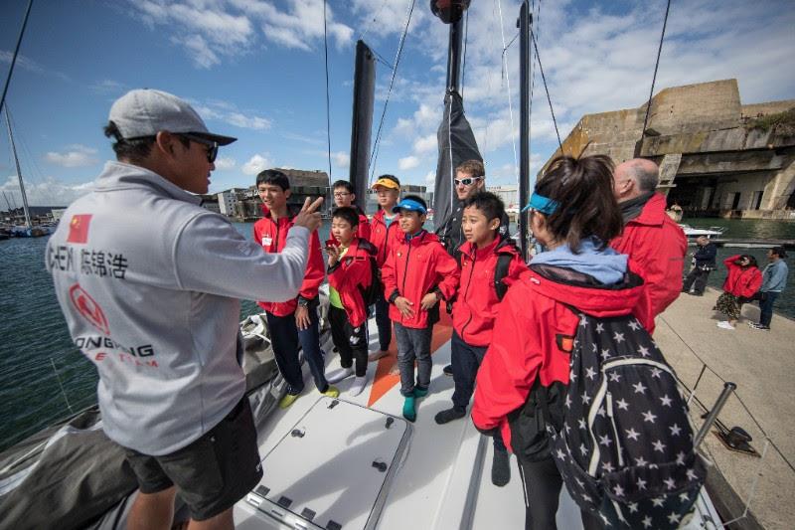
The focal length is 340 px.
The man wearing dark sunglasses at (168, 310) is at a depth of 810 mm.
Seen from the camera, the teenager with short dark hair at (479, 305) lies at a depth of 1629 mm.
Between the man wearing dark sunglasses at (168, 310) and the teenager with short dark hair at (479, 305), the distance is 1245 mm.
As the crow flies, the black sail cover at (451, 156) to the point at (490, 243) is 1475 mm.
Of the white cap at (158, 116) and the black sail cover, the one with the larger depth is the black sail cover.
